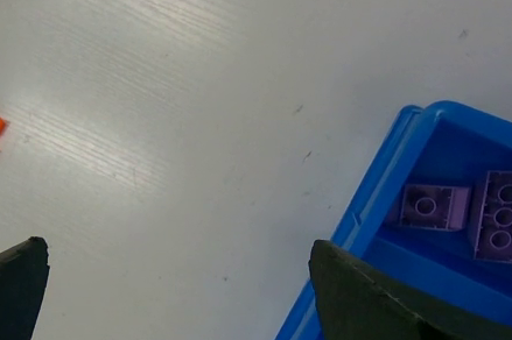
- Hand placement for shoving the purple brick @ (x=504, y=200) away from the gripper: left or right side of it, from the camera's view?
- Left
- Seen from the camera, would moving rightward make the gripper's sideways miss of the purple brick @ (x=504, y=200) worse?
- No
